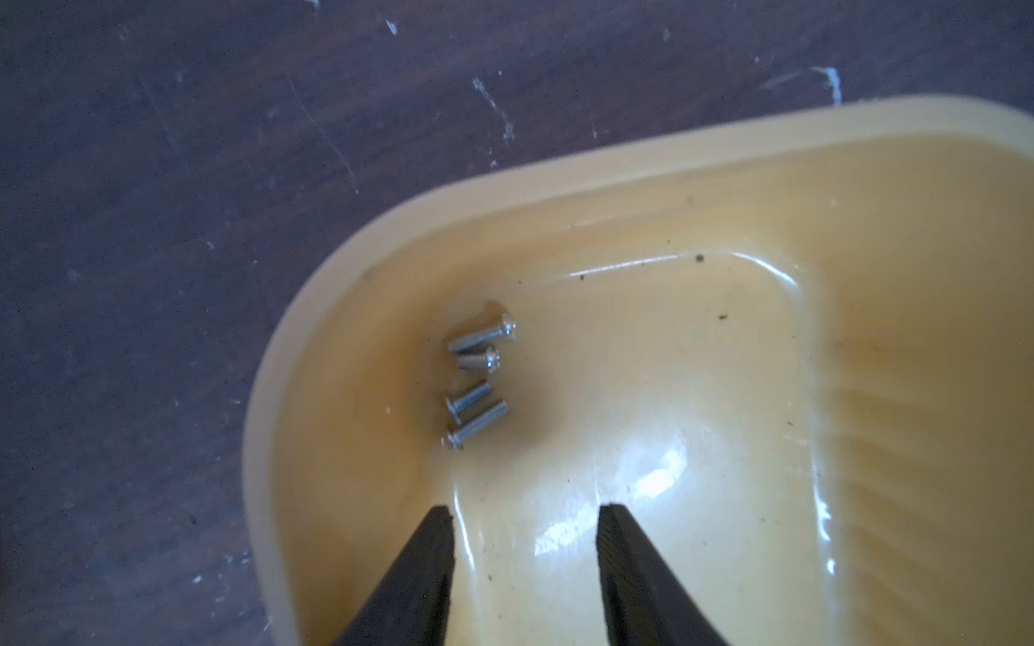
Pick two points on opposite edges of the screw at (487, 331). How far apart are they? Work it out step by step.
Physical size ≈ 2.3 cm
Edge pixels: (449, 341), (516, 325)
Size in pixels = √((516 - 449)² + (341 - 325)²) = 69 px
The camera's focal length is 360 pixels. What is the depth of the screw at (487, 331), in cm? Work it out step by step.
Depth = focal length · physical size / size in pixels = 360 · 2.3 / 69 = 12.0 cm
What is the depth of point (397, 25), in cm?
11.8
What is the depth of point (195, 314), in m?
0.126
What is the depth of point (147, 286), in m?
0.125
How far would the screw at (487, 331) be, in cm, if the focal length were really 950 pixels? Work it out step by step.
Depth = focal length · physical size / size in pixels = 950 · 2.3 / 69 = 31.7 cm
